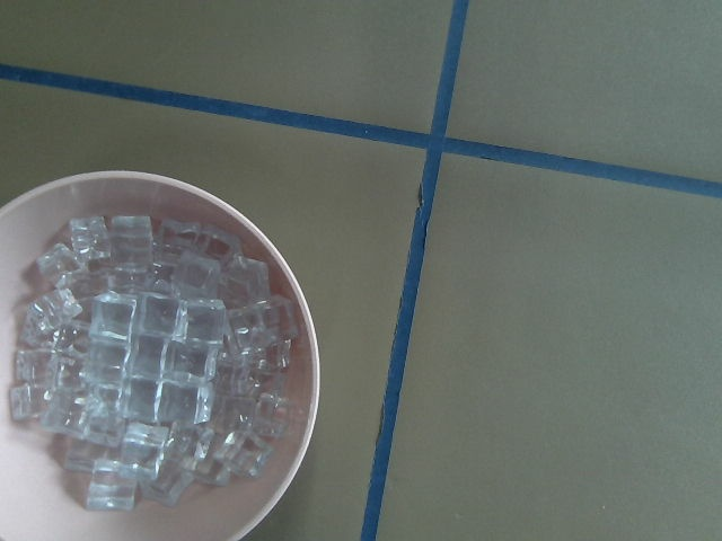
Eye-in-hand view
Out of point (447, 207) and point (197, 472), which one is the farther away?
point (447, 207)
So how far away from us is point (457, 213) in this picture (cm)? No need to be exact. Leave out the unit.
35
Compared with point (236, 414), is point (298, 167) closer to the camera?
no
